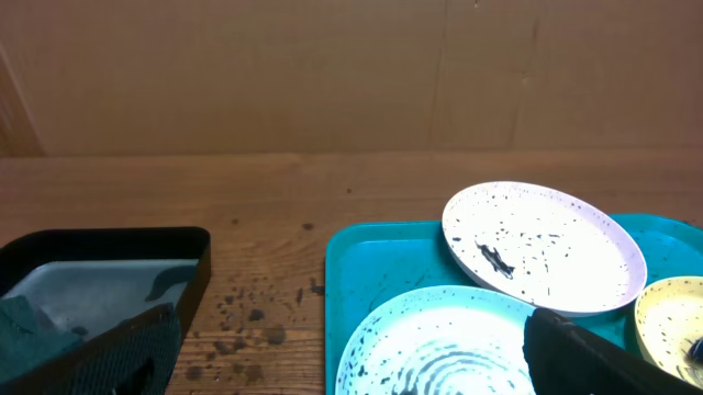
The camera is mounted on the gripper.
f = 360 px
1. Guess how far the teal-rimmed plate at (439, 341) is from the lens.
about 27.6cm
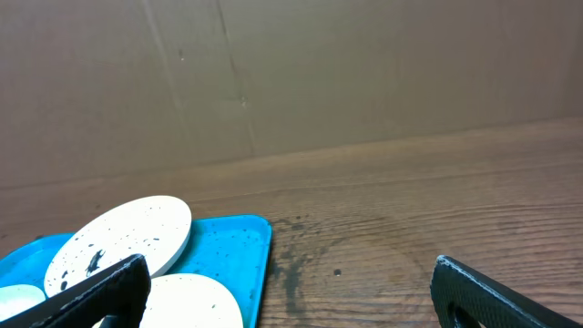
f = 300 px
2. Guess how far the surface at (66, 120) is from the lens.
about 66.5cm
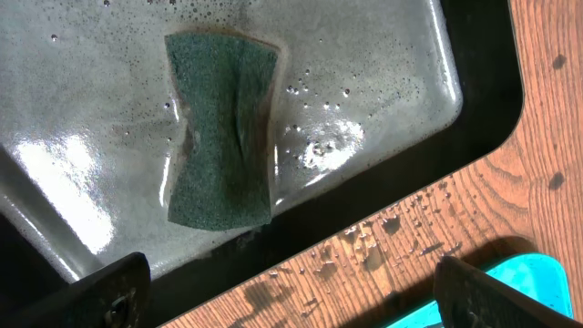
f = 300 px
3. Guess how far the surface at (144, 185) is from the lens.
about 16.0cm
